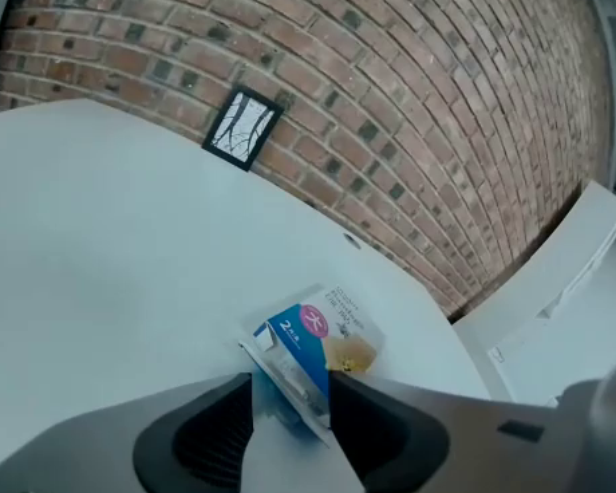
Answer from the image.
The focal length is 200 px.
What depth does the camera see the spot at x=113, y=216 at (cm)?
13 centimeters.
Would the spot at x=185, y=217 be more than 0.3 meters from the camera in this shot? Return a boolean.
false
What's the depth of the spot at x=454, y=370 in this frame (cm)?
Roughly 35 centimeters.
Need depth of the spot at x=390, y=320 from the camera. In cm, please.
I'd estimate 32 centimeters.
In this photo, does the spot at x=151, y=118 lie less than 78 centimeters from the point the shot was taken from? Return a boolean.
true
